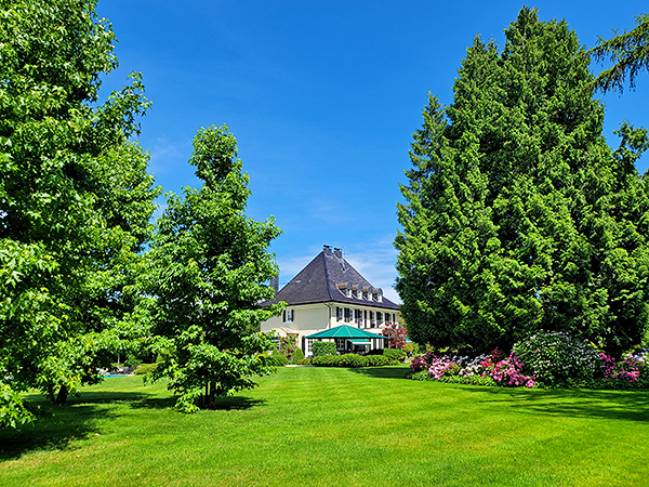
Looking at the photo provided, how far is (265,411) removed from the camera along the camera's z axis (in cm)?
1198

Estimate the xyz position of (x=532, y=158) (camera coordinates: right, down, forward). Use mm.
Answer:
(9897, -4036, 19781)

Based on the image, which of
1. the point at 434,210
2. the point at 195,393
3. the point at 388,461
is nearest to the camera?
the point at 388,461

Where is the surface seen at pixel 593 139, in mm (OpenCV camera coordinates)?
(13009, -5052, 20141)

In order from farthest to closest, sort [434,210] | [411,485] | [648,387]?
[434,210]
[648,387]
[411,485]

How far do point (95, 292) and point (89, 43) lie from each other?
22.2ft

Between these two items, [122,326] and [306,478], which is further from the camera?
[122,326]

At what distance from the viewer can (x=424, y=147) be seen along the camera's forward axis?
92.5 feet

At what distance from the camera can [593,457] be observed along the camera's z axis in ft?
21.7

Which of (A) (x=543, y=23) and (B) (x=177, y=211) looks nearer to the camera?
(B) (x=177, y=211)

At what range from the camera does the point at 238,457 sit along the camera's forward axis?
6945mm

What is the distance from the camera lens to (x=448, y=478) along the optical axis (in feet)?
18.6

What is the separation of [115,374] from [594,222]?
34.2 meters

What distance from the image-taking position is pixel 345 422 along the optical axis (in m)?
9.93

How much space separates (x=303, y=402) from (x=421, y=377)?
863cm

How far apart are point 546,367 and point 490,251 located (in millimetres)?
5327

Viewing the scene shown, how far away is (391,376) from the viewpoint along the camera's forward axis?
23094mm

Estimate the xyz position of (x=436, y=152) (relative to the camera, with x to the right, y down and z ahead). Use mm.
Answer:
(6234, -5089, 23172)

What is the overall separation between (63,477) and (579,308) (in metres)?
18.7

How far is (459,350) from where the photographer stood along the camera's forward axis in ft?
68.2

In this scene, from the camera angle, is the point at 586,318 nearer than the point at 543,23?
Yes

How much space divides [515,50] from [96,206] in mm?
22485

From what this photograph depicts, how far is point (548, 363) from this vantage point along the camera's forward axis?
54.7 ft
